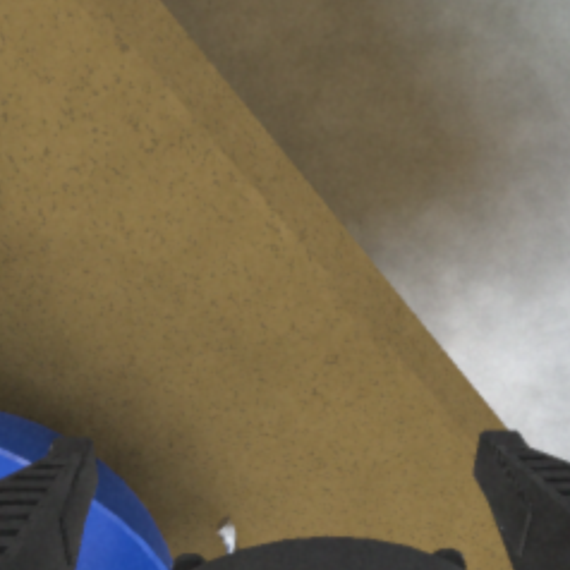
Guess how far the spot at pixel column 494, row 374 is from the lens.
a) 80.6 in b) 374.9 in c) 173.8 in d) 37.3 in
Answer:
d) 37.3 in
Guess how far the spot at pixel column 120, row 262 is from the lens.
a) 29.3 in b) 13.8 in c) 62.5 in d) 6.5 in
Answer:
d) 6.5 in
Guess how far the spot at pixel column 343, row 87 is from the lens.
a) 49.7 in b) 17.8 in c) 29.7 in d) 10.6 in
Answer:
c) 29.7 in
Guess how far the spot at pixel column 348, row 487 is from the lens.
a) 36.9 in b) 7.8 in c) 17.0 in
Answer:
b) 7.8 in
